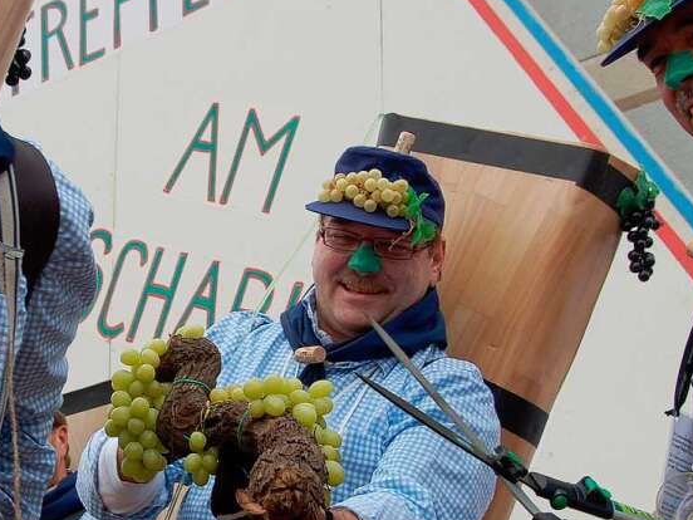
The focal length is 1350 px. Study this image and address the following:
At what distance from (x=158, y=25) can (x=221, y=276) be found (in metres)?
1.10

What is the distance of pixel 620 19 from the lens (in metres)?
2.00

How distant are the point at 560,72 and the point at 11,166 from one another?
240cm

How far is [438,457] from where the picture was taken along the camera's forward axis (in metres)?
2.00

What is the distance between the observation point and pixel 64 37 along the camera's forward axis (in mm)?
5161

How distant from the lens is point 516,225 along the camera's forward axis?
2.74m

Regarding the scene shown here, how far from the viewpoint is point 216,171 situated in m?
4.49

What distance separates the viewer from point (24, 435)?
1764 millimetres

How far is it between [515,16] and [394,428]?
2.11 meters

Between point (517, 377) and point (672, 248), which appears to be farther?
point (672, 248)

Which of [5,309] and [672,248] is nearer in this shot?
[5,309]

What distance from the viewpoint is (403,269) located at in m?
2.35

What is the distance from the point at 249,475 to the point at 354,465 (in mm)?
573

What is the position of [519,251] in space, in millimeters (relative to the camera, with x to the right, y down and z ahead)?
(339, -16, 2703)

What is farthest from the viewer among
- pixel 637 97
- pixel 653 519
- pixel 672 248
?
pixel 637 97

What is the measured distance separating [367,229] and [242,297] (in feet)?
6.31

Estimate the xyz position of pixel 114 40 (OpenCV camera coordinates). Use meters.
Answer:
(-0.86, -0.81, 5.00)

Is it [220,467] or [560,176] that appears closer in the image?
[220,467]

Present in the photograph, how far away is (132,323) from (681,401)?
2.77 m

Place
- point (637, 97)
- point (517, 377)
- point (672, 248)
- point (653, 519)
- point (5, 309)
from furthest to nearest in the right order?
point (637, 97), point (672, 248), point (517, 377), point (653, 519), point (5, 309)

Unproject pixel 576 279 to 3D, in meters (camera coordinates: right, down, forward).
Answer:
(0.46, 0.04, 2.75)

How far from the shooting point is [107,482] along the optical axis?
6.79 ft

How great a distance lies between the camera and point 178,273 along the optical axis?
442cm
